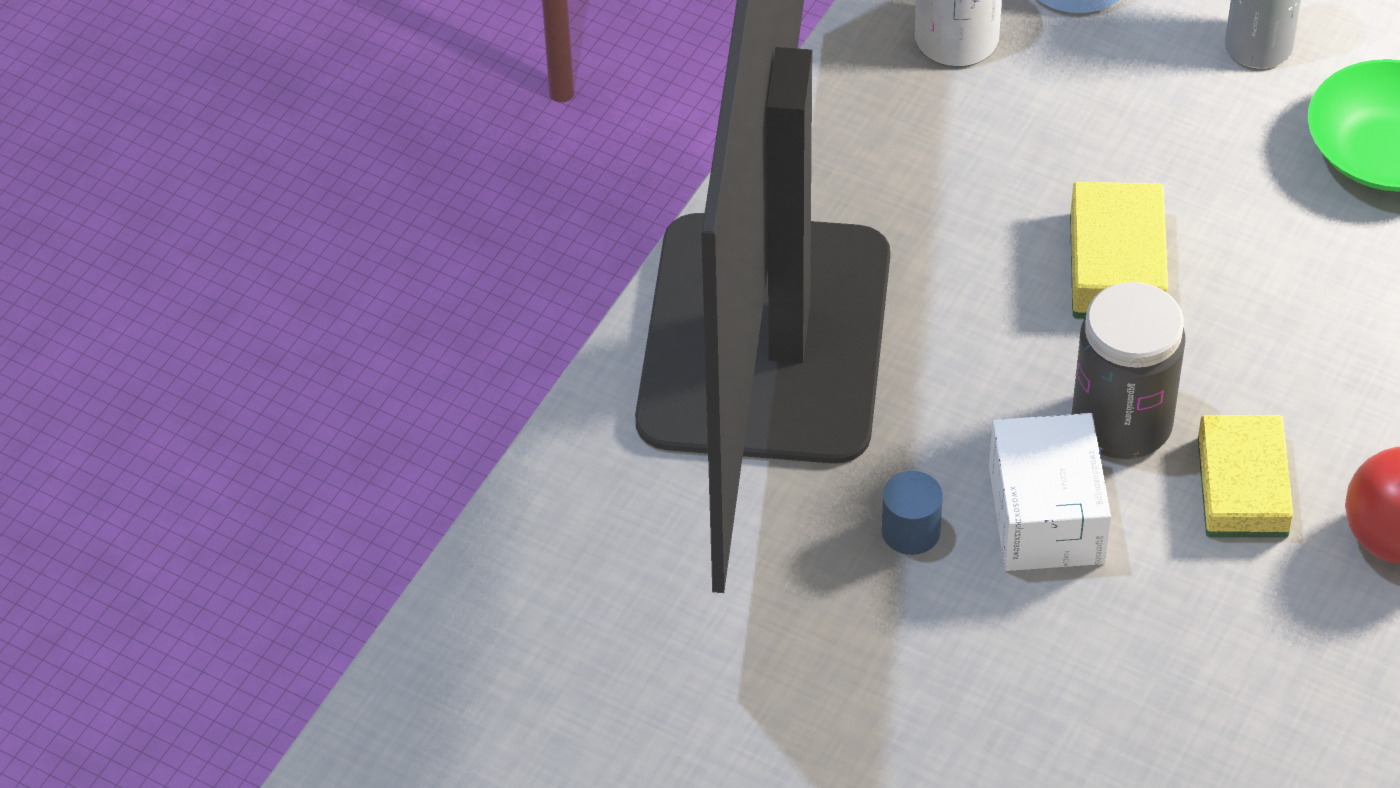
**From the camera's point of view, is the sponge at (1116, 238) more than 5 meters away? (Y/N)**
N

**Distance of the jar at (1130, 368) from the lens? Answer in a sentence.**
The z-distance from the camera to the jar at (1130, 368) is 2.37 meters.

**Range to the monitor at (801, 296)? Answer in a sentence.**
The camera is separated from the monitor at (801, 296) by 2.44 meters.

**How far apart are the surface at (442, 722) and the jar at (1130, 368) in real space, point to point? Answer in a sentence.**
The surface at (442, 722) and the jar at (1130, 368) are 0.53 meters apart.

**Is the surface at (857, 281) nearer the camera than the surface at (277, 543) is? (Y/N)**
Y

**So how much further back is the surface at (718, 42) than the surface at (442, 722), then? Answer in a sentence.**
The surface at (718, 42) sits deeper in the scene than the surface at (442, 722), by 1.53 meters.

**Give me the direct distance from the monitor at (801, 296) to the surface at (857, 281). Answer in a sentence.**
The monitor at (801, 296) and the surface at (857, 281) are 0.12 meters apart.

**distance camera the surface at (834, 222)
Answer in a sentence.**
From the lens, the surface at (834, 222) is about 2.59 meters away.

